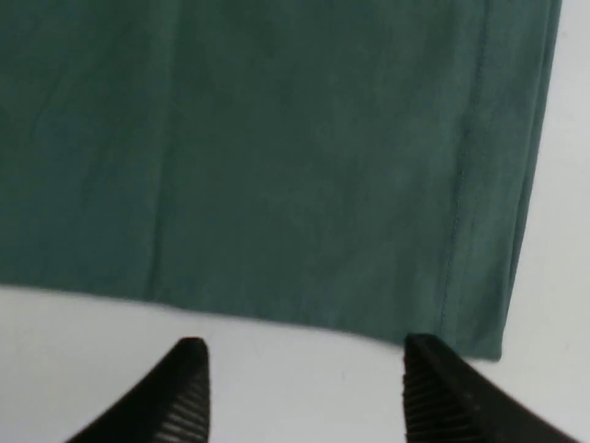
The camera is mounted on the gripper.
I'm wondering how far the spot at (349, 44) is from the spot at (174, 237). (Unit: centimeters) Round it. 12
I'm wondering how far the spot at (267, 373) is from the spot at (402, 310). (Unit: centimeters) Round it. 7
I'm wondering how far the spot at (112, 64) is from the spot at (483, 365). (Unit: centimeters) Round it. 21
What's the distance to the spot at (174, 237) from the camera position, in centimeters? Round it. 26
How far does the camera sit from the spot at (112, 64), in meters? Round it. 0.25
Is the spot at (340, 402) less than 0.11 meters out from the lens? No.
